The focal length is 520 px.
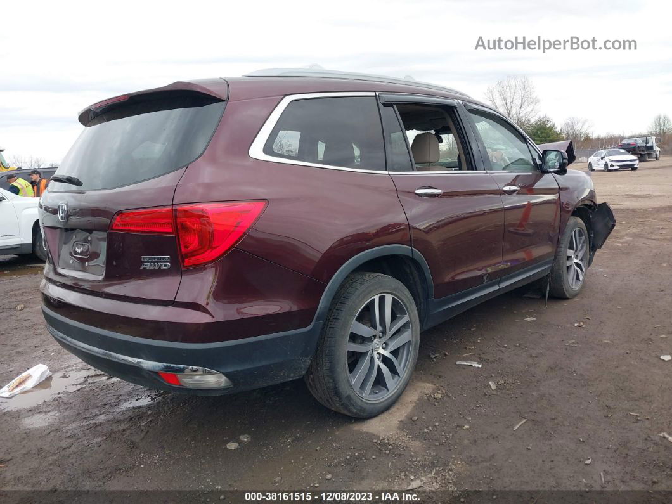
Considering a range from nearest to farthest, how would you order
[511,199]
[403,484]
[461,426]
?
[403,484] < [461,426] < [511,199]

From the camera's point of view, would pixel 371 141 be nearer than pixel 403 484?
No

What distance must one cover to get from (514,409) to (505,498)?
79 centimetres

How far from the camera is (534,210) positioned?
13.8 ft

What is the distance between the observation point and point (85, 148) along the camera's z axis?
112 inches

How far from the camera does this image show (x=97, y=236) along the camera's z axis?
2.48 m

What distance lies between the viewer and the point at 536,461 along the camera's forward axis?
2500 millimetres

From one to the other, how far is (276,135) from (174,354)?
1.12 m

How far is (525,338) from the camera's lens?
4.11 metres

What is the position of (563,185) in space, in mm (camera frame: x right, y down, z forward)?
(2027, -594, 4672)

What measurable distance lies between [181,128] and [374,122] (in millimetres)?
1159

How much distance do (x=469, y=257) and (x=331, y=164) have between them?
1291 millimetres

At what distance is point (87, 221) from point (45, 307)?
726 mm

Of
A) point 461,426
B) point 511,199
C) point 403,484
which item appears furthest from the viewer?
point 511,199

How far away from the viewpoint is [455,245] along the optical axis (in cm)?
335

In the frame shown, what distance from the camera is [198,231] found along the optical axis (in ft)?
7.25

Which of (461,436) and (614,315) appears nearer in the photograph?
(461,436)

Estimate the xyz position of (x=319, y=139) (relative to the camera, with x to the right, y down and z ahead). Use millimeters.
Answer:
(-84, -589, 2732)

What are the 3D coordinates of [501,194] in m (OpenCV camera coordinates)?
(1.21, -0.42, 3.82)

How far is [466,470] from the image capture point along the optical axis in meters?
2.46

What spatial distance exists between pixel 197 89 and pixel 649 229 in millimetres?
8567

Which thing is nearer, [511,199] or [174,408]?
[174,408]

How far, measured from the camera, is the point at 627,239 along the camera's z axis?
26.1 ft
